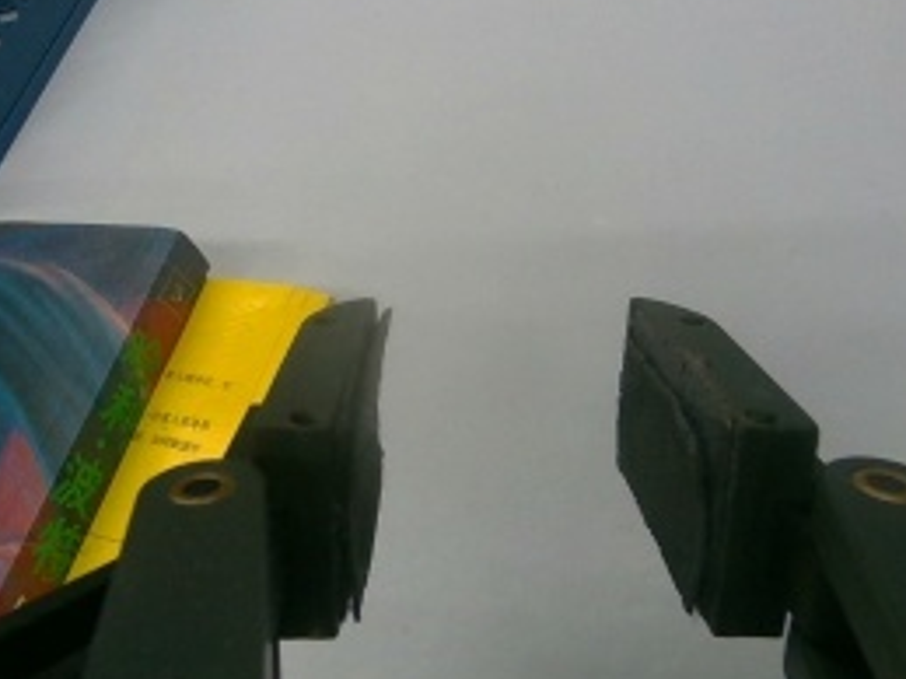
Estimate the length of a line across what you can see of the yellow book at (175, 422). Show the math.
True size ≈ 8.0 cm
Edges: (70, 569), (274, 285)
Apparent size = sqrt((274 - 70)^2 + (569 - 285)^2) = 350 px
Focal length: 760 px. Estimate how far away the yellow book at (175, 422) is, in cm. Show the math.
Depth = focal length * true size / apparent size = 760 * 8.0 / 350 = 17.4 cm
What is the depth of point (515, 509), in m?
0.16
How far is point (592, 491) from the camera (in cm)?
15.9
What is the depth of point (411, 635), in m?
0.15
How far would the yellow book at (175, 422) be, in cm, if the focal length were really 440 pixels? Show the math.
Depth = focal length * true size / apparent size = 440 * 8.0 / 350 = 10.1 cm
